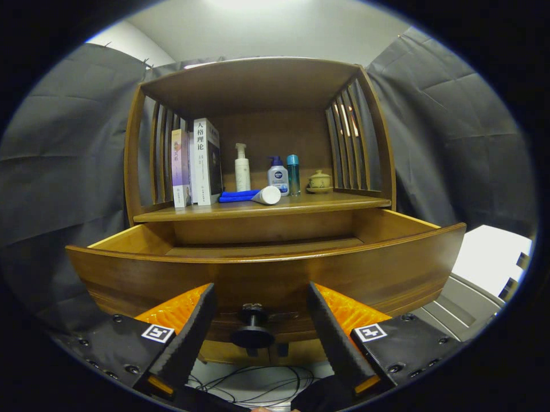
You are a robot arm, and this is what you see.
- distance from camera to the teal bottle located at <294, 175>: 54.9 centimeters
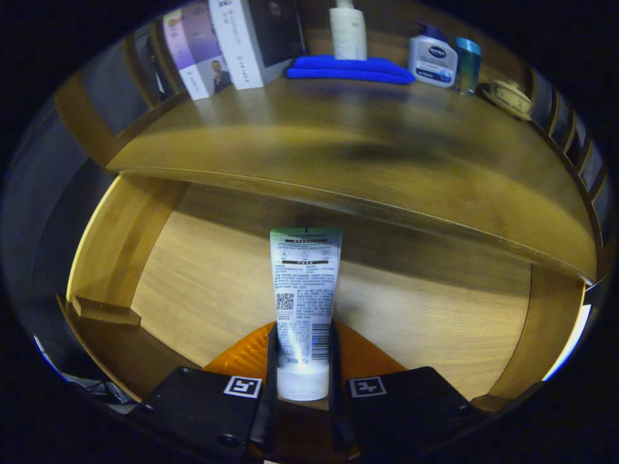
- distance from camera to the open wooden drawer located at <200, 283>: 19.5 centimeters
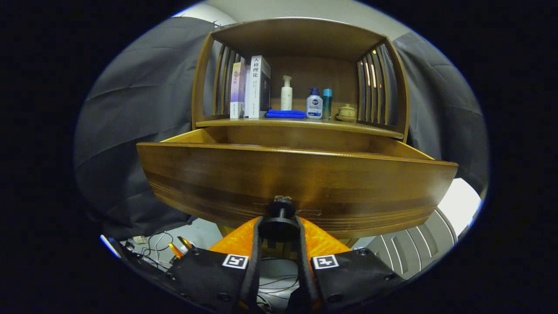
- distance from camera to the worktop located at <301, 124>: 28.3 centimeters
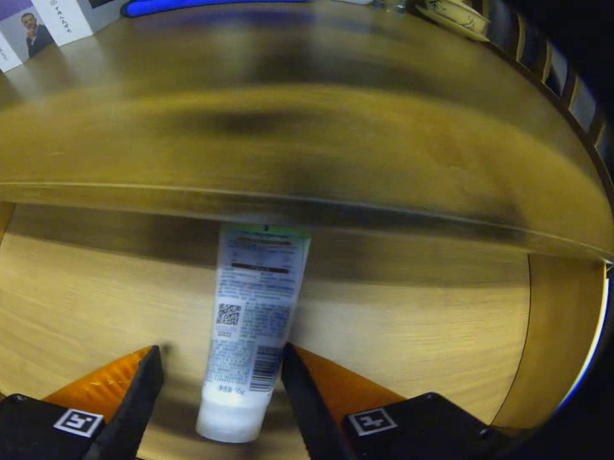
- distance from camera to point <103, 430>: 4.4 centimeters
